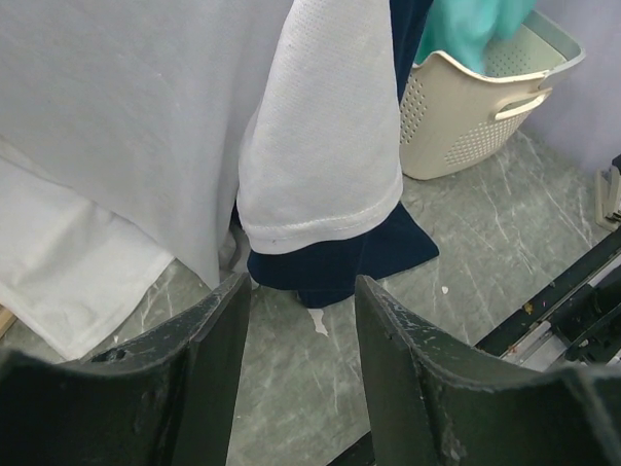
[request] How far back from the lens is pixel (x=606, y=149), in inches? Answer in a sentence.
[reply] Seen from the camera, pixel (x=606, y=149) lies at a depth of 28.8 in.
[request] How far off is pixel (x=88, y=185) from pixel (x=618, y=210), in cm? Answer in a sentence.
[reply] The estimated distance from pixel (x=88, y=185) to pixel (x=618, y=210) is 74.7 cm.
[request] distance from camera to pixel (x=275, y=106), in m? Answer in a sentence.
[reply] In camera coordinates, pixel (x=275, y=106) has a depth of 0.183 m.
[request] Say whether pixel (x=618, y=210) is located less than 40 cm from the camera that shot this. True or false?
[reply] False.
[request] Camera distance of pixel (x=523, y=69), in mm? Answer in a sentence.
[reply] From where the picture was taken, pixel (x=523, y=69) is about 645 mm away.
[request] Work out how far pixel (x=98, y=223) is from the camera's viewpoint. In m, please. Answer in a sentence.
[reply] The range from the camera to pixel (x=98, y=223) is 0.439 m.
